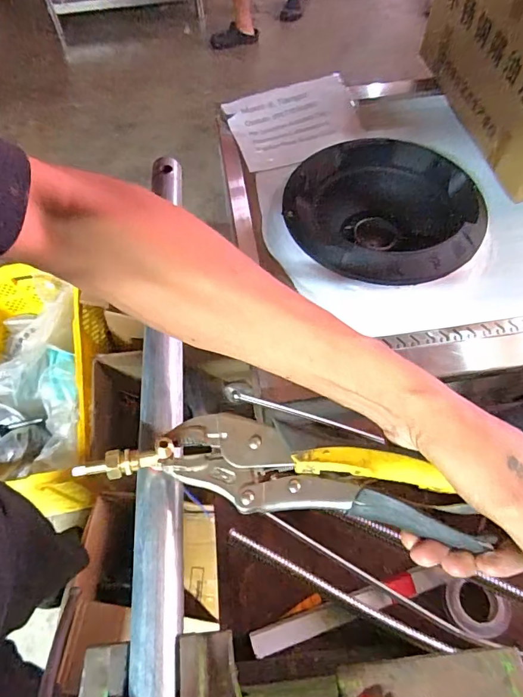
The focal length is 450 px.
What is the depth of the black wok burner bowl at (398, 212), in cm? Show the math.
Edge pixels: (281, 212), (487, 212)
Real size across the view ≈ 40.6 cm
Size in the image = 487 − 281 = 206 px
Depth = focal length × real size ÷ size in the image = 450 × 40.6 ÷ 206 = 88.7 cm
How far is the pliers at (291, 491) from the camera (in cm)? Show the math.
Edge pixels: (205, 416), (473, 553)
Real size across the view ≈ 18.9 cm
Size in the image = √((473 − 205)² + (553 − 416)²) = 301 px
Depth = focal length × real size ÷ size in the image = 450 × 18.9 ÷ 301 = 28.3 cm
